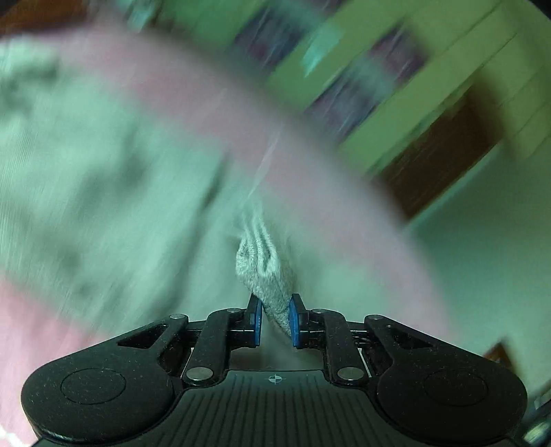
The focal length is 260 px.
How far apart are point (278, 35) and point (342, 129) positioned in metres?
0.897

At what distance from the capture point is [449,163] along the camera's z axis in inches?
97.02

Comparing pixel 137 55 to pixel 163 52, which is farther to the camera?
pixel 163 52

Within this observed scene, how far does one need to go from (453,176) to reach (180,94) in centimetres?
317.4

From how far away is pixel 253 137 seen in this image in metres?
0.422

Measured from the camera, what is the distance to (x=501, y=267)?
166.6cm

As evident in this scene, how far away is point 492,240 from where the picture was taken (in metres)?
1.879

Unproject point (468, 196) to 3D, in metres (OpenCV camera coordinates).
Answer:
(2.113, -0.440, 2.350)

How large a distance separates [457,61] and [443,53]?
169 millimetres

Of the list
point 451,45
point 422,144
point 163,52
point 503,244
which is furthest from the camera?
point 422,144

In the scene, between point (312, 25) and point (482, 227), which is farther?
point (482, 227)

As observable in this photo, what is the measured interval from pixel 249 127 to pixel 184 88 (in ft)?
0.457

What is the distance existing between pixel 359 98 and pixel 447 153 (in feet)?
4.622

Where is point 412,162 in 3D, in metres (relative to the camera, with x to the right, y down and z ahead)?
(1.414, -0.782, 2.475)

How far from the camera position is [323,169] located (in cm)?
62.8

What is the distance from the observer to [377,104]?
1790 mm

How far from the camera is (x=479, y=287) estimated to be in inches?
67.92

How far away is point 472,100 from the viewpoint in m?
1.987

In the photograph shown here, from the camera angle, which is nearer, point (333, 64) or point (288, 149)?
point (288, 149)

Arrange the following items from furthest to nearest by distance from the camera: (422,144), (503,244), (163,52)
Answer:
1. (422,144)
2. (503,244)
3. (163,52)

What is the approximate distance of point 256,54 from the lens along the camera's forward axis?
1567mm

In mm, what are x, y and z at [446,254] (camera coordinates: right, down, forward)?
(1638, 180, 2209)

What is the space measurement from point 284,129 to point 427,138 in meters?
2.389
